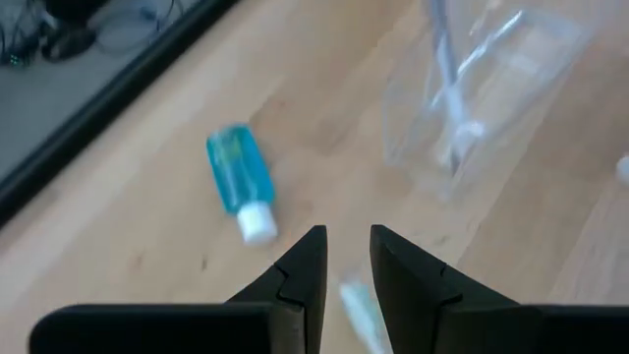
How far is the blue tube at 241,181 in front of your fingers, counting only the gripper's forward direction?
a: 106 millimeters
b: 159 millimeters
a: 106 millimeters
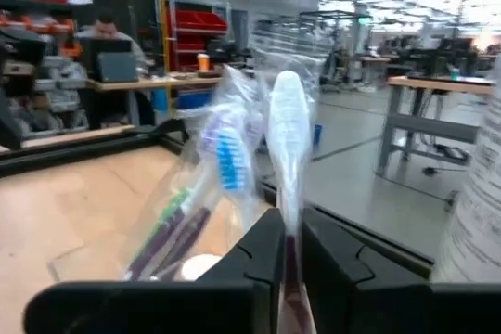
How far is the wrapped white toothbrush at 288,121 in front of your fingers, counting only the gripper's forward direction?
18 millimeters
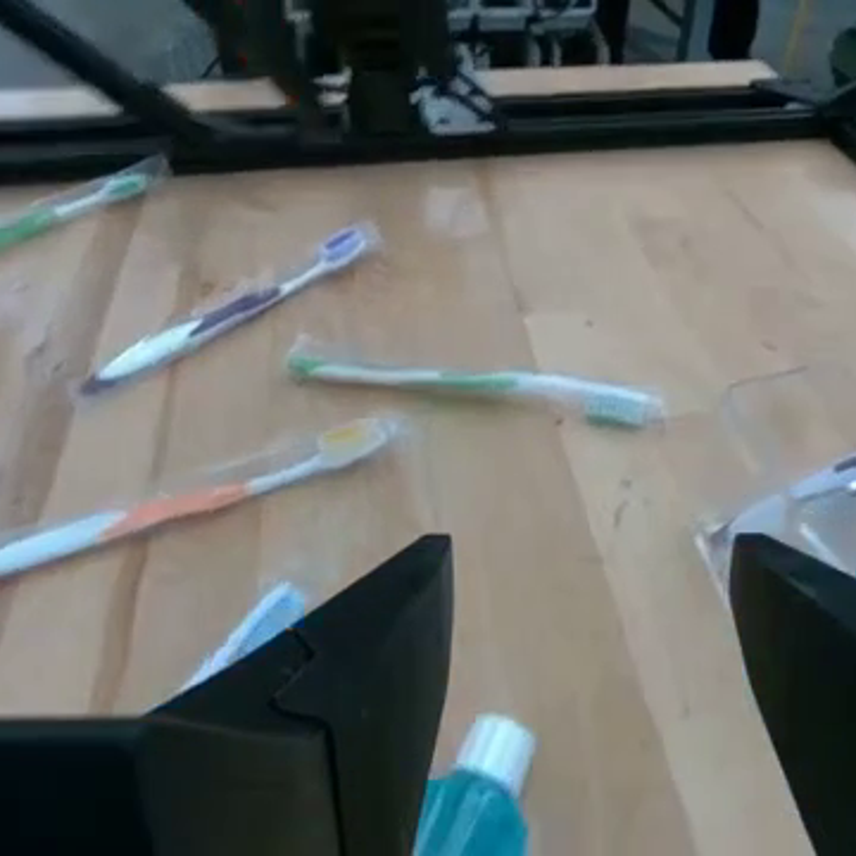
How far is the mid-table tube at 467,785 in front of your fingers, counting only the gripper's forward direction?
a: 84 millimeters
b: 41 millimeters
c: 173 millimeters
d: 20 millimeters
a: 84 millimeters
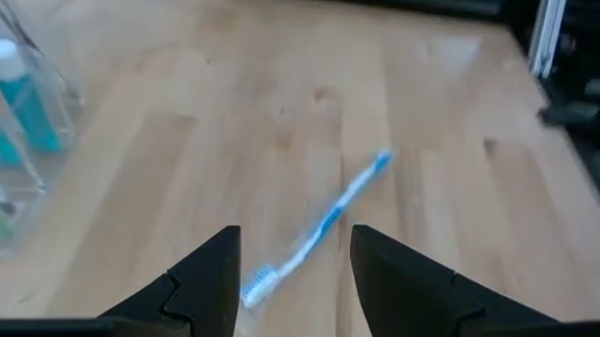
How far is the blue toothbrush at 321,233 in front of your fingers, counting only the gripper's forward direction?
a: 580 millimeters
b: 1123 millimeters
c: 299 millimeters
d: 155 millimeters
d: 155 millimeters
